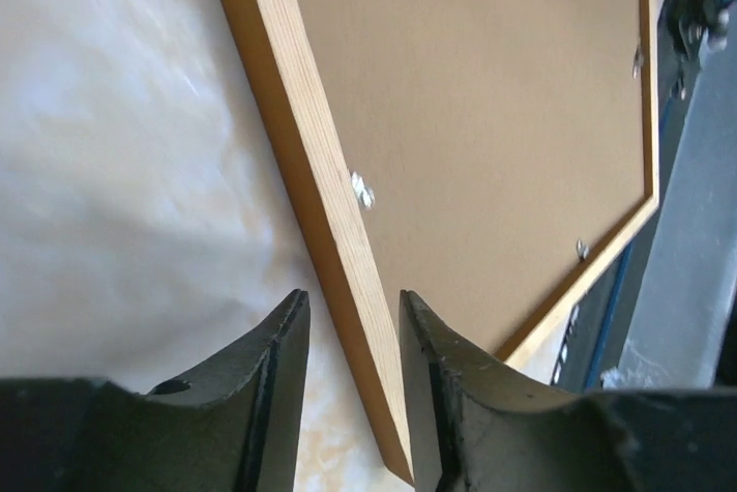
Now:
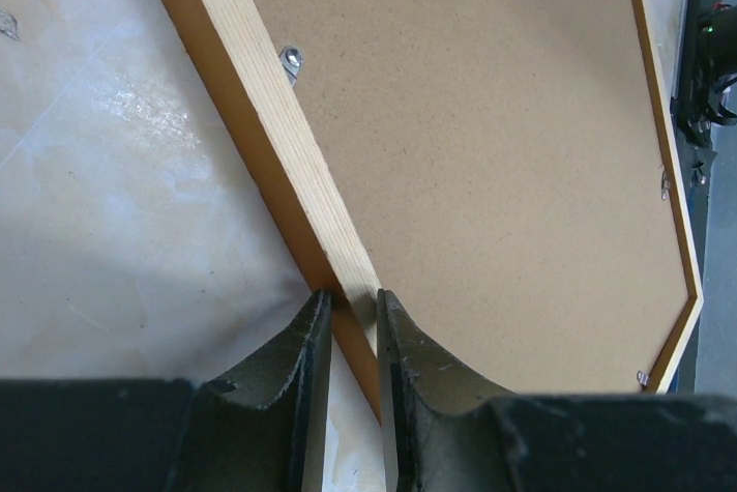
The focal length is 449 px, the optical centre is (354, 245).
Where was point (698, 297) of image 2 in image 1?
[654, 199]
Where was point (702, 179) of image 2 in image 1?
[683, 92]
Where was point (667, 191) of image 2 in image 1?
[639, 66]
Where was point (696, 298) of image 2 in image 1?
[652, 198]
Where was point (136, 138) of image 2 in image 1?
out of view
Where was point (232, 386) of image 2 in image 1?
on the gripper
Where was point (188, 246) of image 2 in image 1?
out of view
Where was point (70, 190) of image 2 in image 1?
out of view
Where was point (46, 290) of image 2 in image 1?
out of view
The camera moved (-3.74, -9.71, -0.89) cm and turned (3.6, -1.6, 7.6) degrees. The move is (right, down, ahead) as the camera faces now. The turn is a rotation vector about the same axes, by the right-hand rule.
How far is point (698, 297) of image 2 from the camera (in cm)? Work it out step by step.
Match in image 1: (654, 199)
Lens distortion: small
With the camera's turn undone = (654, 199) rotated by (-3.6, 1.6, -7.6) degrees = (663, 186)
Shift in y = 186 - 297 = -111 px
Pixels from centre = 186 - 245 = -59 px
Depth = (focal length * move down - pixels from centre * move ahead) / shift = (449 * (-9.71) - (-59) * (-0.89)) / (-111) = (-4359.79 - 52.51) / (-111) = -4412.3 / (-111) = 39.8 cm
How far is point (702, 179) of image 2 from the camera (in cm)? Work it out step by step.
Match in image 1: (683, 92)
Lens distortion: small
With the camera's turn undone = (683, 92) rotated by (-3.6, 1.6, -7.6) degrees = (674, 78)
Shift in y = 78 - 179 = -101 px
Pixels from centre = 78 - 245 = -167 px
Depth = (focal length * move down - pixels from centre * move ahead) / shift = (449 * (-9.71) - (-167) * (-0.89)) / (-101) = (-4359.79 - 148.63) / (-101) = -4508.42 / (-101) = 44.6 cm
